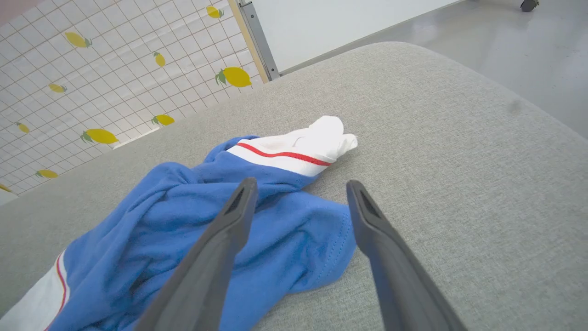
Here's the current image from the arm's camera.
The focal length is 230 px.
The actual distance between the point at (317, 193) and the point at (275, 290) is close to 91 mm.
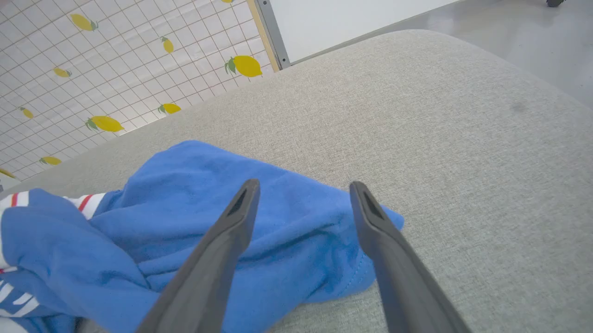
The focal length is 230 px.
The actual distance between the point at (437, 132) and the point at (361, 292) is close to 159 mm.
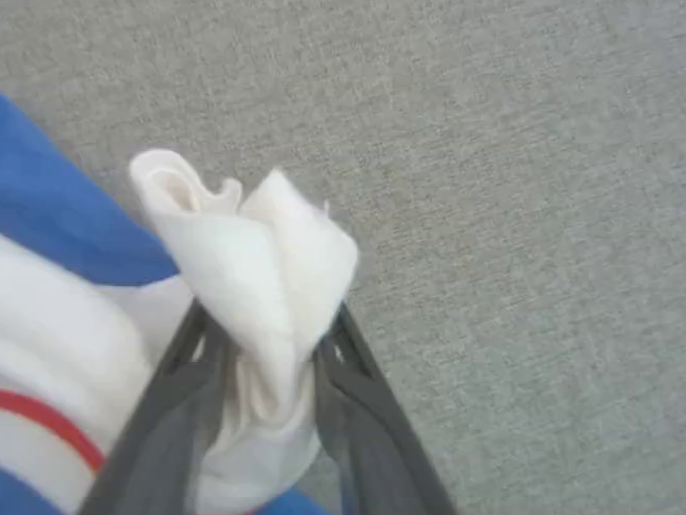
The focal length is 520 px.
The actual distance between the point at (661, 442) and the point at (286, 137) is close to 128 mm.
